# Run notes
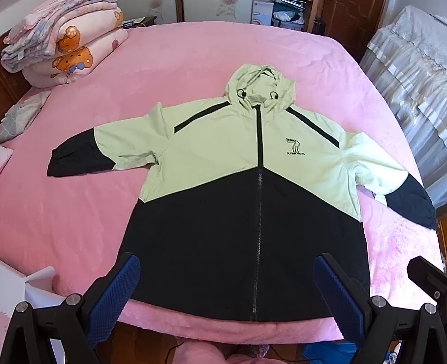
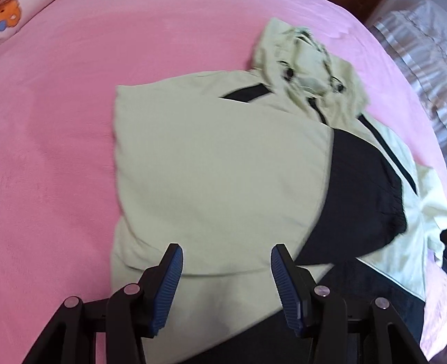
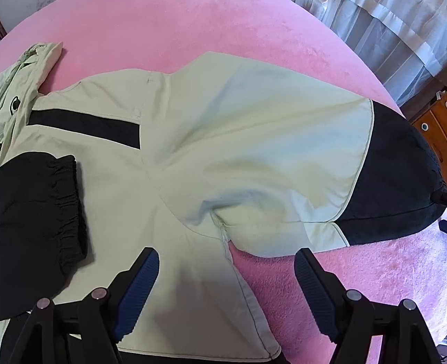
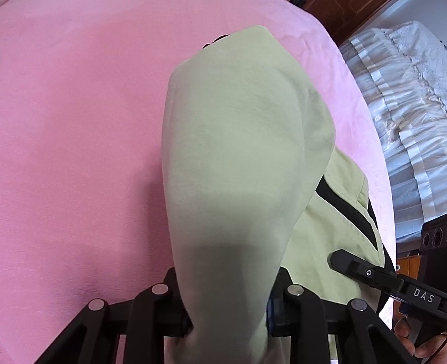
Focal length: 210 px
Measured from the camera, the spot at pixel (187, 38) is 340 millimetres away.
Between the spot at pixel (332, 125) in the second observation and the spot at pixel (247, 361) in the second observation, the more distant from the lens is the spot at pixel (332, 125) in the second observation.
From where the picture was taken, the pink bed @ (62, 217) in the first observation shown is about 459 millimetres away.
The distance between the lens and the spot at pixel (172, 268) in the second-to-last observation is 158 millimetres.
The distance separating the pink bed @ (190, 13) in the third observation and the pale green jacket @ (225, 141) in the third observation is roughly 304 millimetres.
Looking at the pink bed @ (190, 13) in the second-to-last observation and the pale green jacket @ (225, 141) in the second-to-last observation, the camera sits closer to the pale green jacket.
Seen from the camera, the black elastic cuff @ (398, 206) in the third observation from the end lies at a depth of 281 millimetres.
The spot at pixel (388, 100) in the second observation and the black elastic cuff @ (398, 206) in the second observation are 333 millimetres apart.
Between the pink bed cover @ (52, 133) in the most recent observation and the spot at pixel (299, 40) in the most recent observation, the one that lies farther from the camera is the spot at pixel (299, 40) in the most recent observation.
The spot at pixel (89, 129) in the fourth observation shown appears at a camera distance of 210 millimetres.
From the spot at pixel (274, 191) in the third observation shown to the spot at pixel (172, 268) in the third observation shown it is 102 millimetres.
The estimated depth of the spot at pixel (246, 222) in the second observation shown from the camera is 213 millimetres.
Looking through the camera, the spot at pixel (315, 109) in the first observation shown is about 690 millimetres away.
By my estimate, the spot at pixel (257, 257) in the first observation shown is 416 millimetres from the camera.
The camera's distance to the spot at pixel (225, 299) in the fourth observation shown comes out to 70 millimetres.
